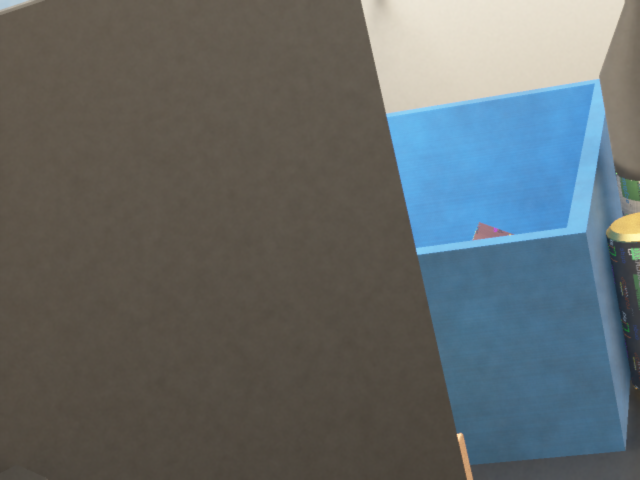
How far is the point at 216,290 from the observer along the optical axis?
64.9cm

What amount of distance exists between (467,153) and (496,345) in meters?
0.393

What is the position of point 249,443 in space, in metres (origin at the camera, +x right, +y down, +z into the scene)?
(-0.032, 0.093, 0.670)

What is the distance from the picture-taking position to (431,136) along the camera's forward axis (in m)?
1.410

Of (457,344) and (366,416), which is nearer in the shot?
(366,416)

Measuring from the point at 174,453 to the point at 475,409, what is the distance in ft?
1.521

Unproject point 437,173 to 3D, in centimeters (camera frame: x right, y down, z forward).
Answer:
(11.4, -6.4, 142.2)

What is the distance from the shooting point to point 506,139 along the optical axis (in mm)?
1394

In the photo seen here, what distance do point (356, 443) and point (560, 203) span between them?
2.417 feet

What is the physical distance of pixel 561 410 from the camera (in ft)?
3.464

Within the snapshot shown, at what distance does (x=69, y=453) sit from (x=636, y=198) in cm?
63.7

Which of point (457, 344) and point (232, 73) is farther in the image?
point (457, 344)

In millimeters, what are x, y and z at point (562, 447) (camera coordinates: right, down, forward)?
(176, 150, 1067)

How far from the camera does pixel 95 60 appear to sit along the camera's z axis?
597 millimetres

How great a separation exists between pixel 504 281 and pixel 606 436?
0.453 feet

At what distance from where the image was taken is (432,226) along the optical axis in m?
1.443

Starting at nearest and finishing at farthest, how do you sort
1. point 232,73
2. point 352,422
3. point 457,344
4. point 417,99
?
point 232,73
point 352,422
point 457,344
point 417,99

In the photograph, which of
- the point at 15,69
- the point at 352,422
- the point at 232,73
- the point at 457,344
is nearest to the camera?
the point at 15,69

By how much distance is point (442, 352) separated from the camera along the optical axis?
3.477 ft

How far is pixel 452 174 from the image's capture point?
1.419 metres

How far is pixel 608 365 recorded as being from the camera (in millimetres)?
1035

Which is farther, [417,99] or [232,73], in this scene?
[417,99]

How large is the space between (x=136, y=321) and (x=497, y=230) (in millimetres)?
699
